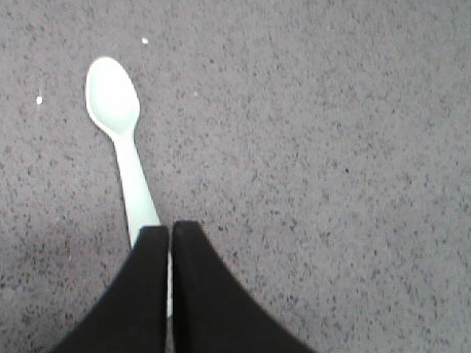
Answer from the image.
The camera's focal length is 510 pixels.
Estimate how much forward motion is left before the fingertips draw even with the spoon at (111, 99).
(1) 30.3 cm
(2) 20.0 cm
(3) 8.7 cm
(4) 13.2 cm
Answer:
2
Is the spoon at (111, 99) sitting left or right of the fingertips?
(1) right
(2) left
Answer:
2
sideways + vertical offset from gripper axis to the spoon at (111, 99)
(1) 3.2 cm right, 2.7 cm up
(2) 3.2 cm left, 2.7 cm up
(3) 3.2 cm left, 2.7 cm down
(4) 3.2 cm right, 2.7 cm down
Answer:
3
